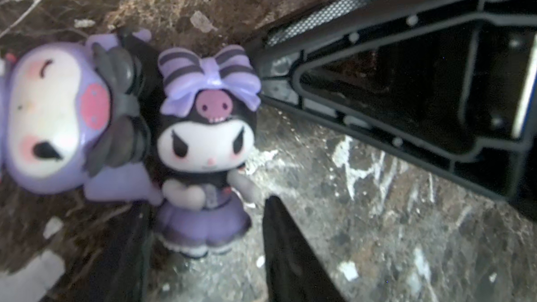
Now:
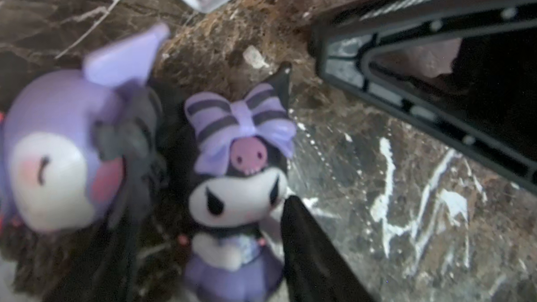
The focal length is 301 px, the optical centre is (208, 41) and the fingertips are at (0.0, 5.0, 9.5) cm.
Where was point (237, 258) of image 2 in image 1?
[200, 199]
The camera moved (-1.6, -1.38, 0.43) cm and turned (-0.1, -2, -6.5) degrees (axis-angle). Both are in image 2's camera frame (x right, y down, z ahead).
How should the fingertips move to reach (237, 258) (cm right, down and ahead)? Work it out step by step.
In image 1: (200, 199)
Lens distortion: small
Corrected for the turn = (200, 199) rotated by (0.1, 2, 6.5) degrees = (193, 197)
Parallax in y = 197 - 258 = -61 px
Pixels from centre = 197 - 41 = 156 px
Depth = (focal length × move down - pixels from centre × move ahead) / parallax = (301 × (-1.38) - 156 × 0.43) / (-61) = (-415.38 - 67.08) / (-61) = -482.46 / (-61) = 7.9 cm
Right of the camera ≈ 0.8 cm
Down from the camera ≈ 5.3 cm
From the fingertips = (right, down, depth) - fingertips = (0.8, 5.3, 7.9) - (0.0, 5.0, 9.5) = (0.8, 0.3, -1.6) cm
Between the fingers? yes
